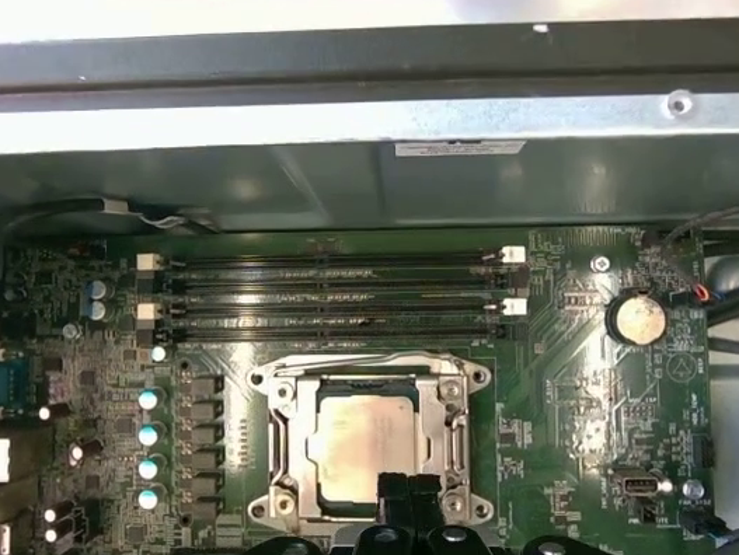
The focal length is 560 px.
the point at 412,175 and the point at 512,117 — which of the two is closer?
the point at 512,117

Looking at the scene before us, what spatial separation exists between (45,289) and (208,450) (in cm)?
10.1

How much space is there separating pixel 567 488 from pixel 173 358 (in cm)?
17.6

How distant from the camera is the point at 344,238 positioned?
240 mm

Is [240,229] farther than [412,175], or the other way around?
[240,229]

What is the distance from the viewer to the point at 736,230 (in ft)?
0.808

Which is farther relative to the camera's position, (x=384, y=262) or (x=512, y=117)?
(x=384, y=262)

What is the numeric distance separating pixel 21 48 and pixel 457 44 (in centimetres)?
7.2

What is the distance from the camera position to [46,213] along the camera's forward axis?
0.186 metres

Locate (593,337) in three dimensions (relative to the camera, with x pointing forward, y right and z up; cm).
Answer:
(23.2, 9.4, -2.5)

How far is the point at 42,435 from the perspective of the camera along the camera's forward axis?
0.231 m

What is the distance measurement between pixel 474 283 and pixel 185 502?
0.504ft

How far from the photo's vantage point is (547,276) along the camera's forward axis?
9.24 inches

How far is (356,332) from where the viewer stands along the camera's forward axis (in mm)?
235

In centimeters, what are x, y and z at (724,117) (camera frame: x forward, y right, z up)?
(8.8, 5.7, 2.6)

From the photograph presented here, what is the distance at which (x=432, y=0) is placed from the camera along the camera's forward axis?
3.51 inches

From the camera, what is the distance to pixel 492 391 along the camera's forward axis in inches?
9.17

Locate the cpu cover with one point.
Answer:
[457,428]
